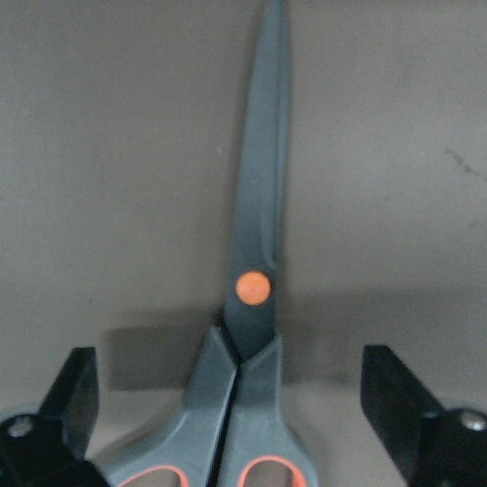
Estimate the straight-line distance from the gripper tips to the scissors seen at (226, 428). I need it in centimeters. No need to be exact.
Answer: 2
